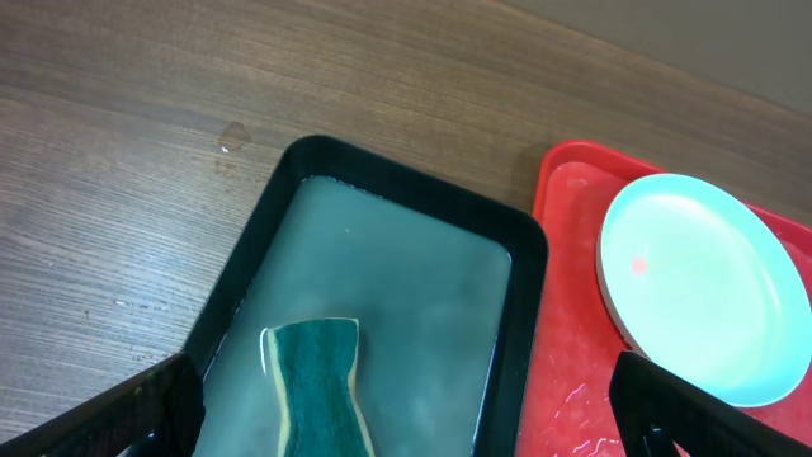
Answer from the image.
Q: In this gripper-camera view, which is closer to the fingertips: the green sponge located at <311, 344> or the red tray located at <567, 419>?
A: The green sponge.
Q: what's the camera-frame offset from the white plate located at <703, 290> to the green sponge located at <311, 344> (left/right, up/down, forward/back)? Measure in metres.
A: 0.299 metres left; 0.015 metres down; 0.103 metres back.
